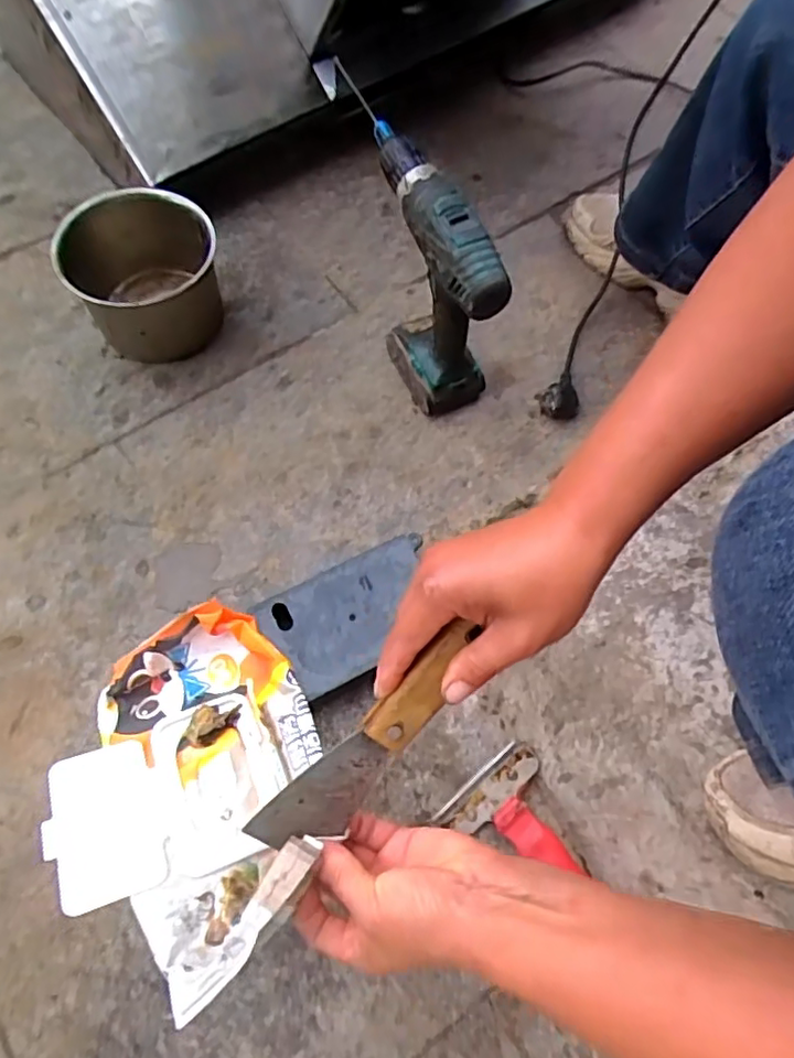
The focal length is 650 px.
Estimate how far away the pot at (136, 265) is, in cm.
73.6
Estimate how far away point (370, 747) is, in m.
0.338
